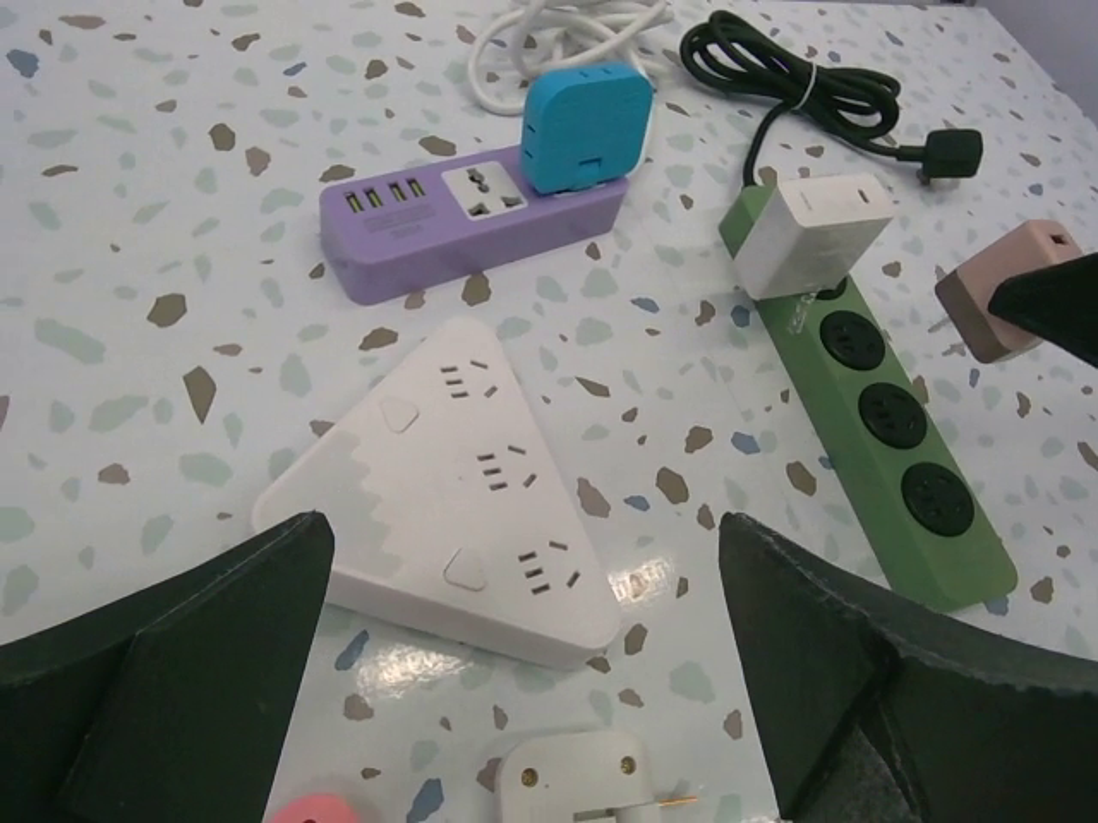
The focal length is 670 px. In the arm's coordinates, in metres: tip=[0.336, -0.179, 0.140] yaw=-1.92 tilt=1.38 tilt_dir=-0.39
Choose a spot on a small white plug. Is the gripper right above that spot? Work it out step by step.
Small white plug: pixel (575, 780)
Where the gripper would land: (472, 628)
Gap right in the image ≈ 0.040 m
Gap up in the image ≈ -0.046 m
Image right, in the arm's axes = (cos(yaw), sin(yaw)) = (cos(-1.92), sin(-1.92)) = (-0.342, -0.940)
Image up, in the arm's axes = (-sin(yaw), cos(yaw)) = (0.940, -0.342)
Move = gap right × image right + gap up × image up = 0.040 × (-0.342, -0.940) + (-0.046) × (0.940, -0.342) = (-0.057, -0.022) m
New position = tip + move = (0.336, -0.179) + (-0.057, -0.022) = (0.279, -0.201) m
Length of the move = √((-0.057)² + (-0.022)²) = 0.061 m
Lined up (within 0.02 m)? 0.061 ≥ 0.02, so no
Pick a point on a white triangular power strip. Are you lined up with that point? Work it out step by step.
White triangular power strip: pixel (464, 480)
Where the gripper would land: (472, 628)
Gap right in the image ≈ -0.007 m
Gap up in the image ≈ 0.052 m
Image right, in the arm's axes = (cos(yaw), sin(yaw)) = (cos(-1.92), sin(-1.92)) = (-0.342, -0.940)
Image up, in the arm's axes = (-sin(yaw), cos(yaw)) = (0.940, -0.342)
Move = gap right × image right + gap up × image up = -0.007 × (-0.342, -0.940) + 0.052 × (0.940, -0.342) = (0.051, -0.011) m
New position = tip + move = (0.336, -0.179) + (0.051, -0.011) = (0.387, -0.190) m
Length of the move = √(0.051² + (-0.011)²) = 0.052 m
Lined up (within 0.02 m)? 0.052 ≥ 0.02, so no
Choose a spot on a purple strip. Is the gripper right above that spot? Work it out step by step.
Purple strip: pixel (464, 216)
Where the gripper would land: (472, 628)
Gap right in the image ≈ -0.017 m
Gap up in the image ≈ 0.191 m
Image right, in the arm's axes = (cos(yaw), sin(yaw)) = (cos(-1.92), sin(-1.92)) = (-0.342, -0.940)
Image up, in the arm's axes = (-sin(yaw), cos(yaw)) = (0.940, -0.342)
Move = gap right × image right + gap up × image up = -0.017 × (-0.342, -0.940) + 0.191 × (0.940, -0.342) = (0.185, -0.049) m
New position = tip + move = (0.336, -0.179) + (0.185, -0.049) = (0.521, -0.228) m
Length of the move = √(0.185² + (-0.049)²) = 0.191 m
Lined up (within 0.02 m)? 0.191 ≥ 0.02, so no
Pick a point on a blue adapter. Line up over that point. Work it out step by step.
Blue adapter: pixel (584, 127)
Where the gripper would land: (472, 628)
Gap right in the image ≈ 0.033 m
Gap up in the image ≈ 0.223 m
Image right, in the arm's axes = (cos(yaw), sin(yaw)) = (cos(-1.92), sin(-1.92)) = (-0.342, -0.940)
Image up, in the arm's axes = (-sin(yaw), cos(yaw)) = (0.940, -0.342)
Move = gap right × image right + gap up × image up = 0.033 × (-0.342, -0.940) + 0.223 × (0.940, -0.342) = (0.198, -0.107) m
New position = tip + move = (0.336, -0.179) + (0.198, -0.107) = (0.534, -0.286) m
Length of the move = √(0.198² + (-0.107)²) = 0.225 m
Lined up to begin with (within 0.02 m)? 0.225 ≥ 0.02, so no
